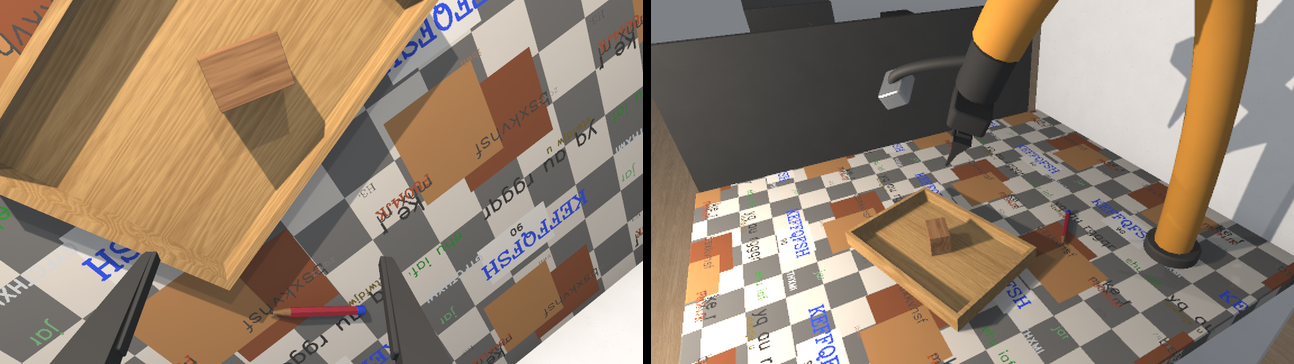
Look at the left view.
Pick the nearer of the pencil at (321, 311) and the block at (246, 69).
the block
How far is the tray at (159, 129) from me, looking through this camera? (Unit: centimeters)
approximately 27.9 cm
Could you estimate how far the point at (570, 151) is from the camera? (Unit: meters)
approximately 0.426 m
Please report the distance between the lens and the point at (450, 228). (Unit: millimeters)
approximately 408 mm
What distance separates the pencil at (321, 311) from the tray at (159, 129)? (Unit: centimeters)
approximately 22.6 cm
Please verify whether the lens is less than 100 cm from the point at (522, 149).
yep
